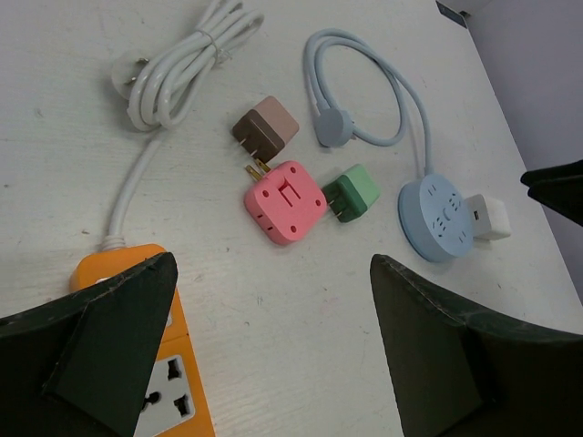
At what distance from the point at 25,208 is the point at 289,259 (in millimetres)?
183

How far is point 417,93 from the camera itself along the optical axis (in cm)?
52.3

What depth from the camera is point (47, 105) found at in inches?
8.89

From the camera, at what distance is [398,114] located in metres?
0.472

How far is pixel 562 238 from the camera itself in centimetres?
67.9

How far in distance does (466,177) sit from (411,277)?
0.482 metres

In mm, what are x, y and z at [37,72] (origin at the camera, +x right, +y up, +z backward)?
(-159, 97, -228)

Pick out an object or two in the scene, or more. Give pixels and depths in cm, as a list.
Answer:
- pink plug (285, 203): 29.1 cm
- white cube (487, 217): 46.1 cm
- orange power strip (174, 391): 18.8 cm

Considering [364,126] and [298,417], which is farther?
[364,126]

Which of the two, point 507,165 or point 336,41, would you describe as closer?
point 336,41

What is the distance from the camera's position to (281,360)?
263 millimetres

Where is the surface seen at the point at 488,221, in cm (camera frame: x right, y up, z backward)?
(26.4, 0.0, -45.9)

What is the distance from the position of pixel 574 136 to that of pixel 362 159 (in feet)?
1.759

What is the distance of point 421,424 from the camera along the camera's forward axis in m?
0.094

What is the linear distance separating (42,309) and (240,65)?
300mm

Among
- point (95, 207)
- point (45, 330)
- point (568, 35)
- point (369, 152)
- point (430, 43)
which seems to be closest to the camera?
point (45, 330)

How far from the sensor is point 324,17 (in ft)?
1.453

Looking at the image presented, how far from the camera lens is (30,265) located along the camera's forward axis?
19.5cm
